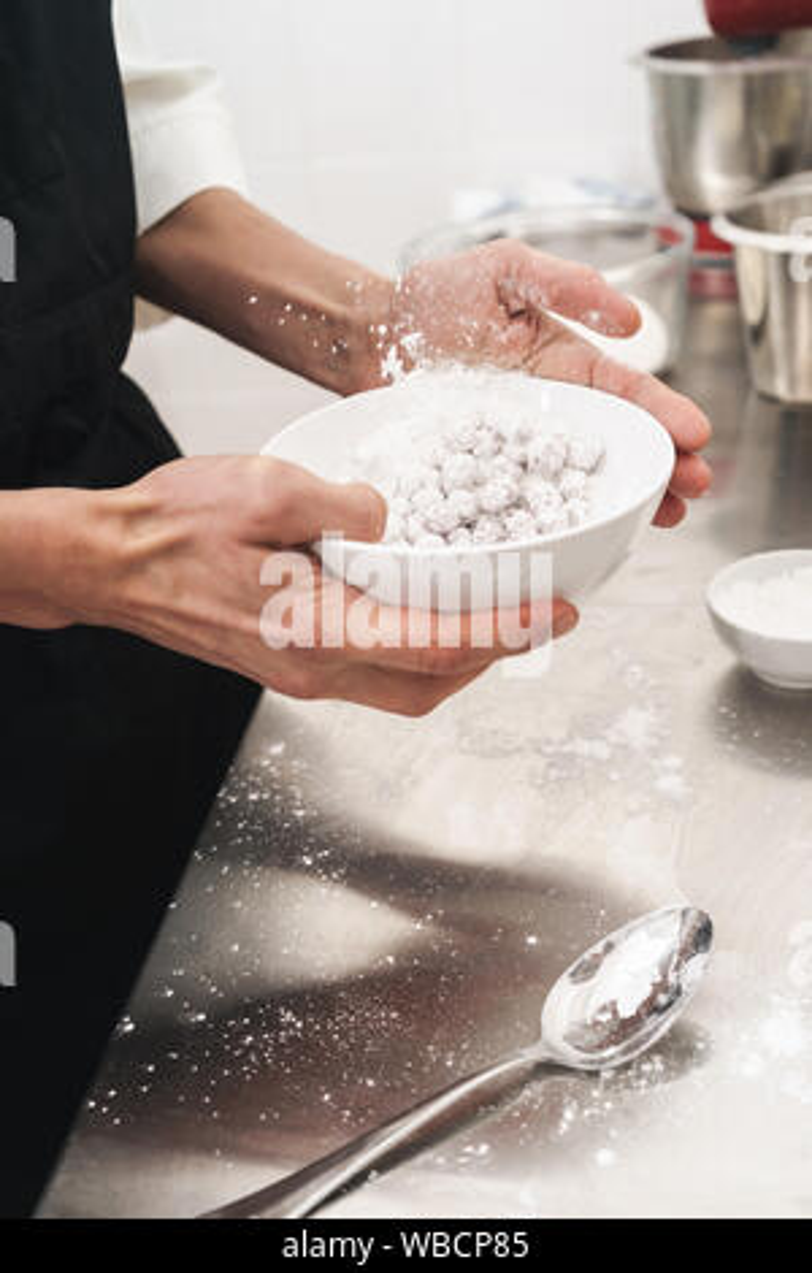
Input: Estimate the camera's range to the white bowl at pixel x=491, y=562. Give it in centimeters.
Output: Looks like 78.5 cm.
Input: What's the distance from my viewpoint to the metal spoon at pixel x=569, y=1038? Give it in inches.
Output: 29.5 in, roughly.
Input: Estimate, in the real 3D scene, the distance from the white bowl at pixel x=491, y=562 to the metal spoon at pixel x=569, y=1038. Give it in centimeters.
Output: I get 17.3 cm.
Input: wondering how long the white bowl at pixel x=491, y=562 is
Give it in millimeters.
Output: About 153 mm, I think.
